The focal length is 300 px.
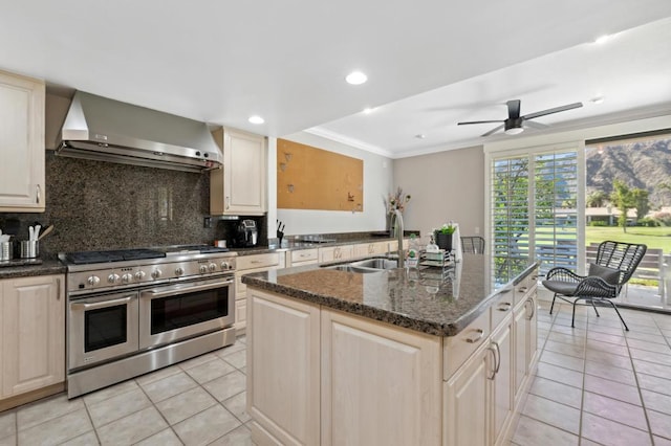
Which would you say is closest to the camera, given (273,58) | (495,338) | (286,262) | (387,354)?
(387,354)

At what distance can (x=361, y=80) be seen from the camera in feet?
7.66

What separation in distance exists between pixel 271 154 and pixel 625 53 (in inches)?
139

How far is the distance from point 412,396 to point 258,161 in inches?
126

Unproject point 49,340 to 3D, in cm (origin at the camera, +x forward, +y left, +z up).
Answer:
(210, 198, -82)

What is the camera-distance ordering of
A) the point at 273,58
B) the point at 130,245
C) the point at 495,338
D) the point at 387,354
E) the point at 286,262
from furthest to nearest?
the point at 286,262 > the point at 130,245 > the point at 273,58 > the point at 495,338 > the point at 387,354

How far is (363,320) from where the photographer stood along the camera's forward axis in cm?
116

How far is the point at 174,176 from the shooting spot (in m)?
3.26

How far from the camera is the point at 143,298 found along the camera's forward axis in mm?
2422

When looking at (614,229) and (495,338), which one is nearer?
(495,338)

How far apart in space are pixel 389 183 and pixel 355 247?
231 cm

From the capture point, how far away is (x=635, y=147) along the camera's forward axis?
4105 mm

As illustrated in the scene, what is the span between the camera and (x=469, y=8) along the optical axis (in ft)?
5.07

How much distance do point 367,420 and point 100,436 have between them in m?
1.67

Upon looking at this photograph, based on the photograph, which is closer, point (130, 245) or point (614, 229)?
point (130, 245)

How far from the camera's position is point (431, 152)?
18.7 feet

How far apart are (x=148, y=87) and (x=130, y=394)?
2331mm

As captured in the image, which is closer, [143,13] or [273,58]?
[143,13]

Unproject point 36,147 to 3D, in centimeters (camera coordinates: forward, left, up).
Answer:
(225, 223, 57)

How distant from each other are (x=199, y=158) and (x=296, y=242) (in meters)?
1.88

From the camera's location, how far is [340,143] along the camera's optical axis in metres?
5.12

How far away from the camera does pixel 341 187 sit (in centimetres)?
510

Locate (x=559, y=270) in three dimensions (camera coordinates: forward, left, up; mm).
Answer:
(4074, -3020, -644)
